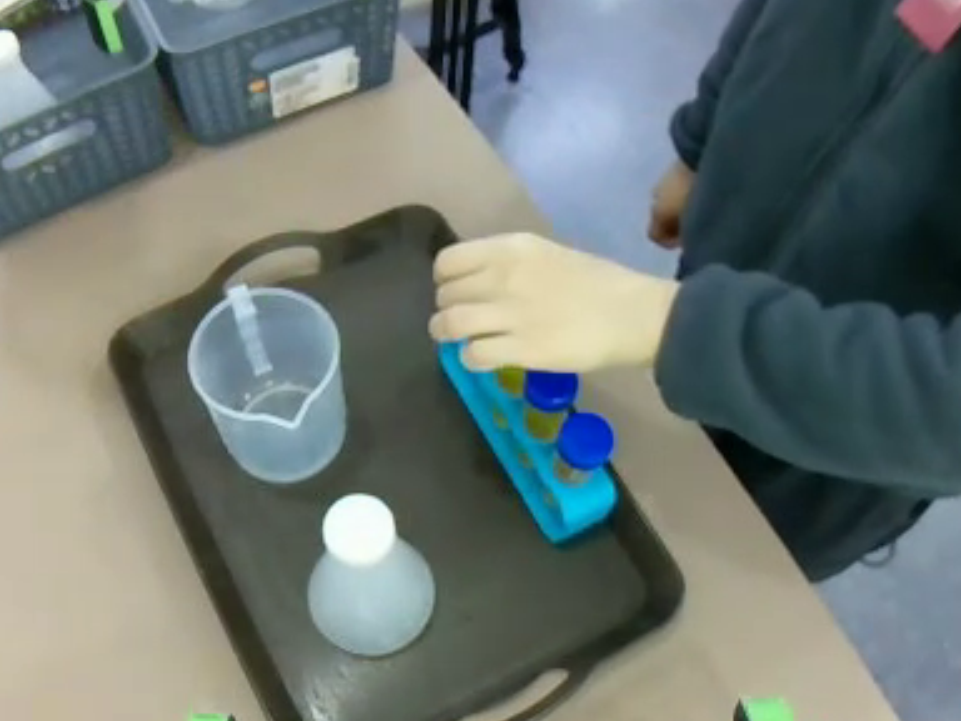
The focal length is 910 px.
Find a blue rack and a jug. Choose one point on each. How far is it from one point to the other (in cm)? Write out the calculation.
Blue rack: at (564, 509), depth: about 58.8 cm
Jug: at (264, 351), depth: about 61.6 cm
Gap in the image plane: about 23.1 cm
Depth gap = 61.6 - 58.8 = 2.8 cm
Straight-line distance = sqrt(gap in the image plane^2 + depth gap^2) = sqrt(23.1^2 + 2.8^2) = 23.3 cm
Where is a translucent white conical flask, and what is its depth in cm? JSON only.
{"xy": [369, 592], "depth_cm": 52.1}
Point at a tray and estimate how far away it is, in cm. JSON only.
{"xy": [531, 609], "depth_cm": 61.4}
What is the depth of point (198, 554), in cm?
59.1
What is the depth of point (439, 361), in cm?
68.8
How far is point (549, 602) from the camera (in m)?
0.617
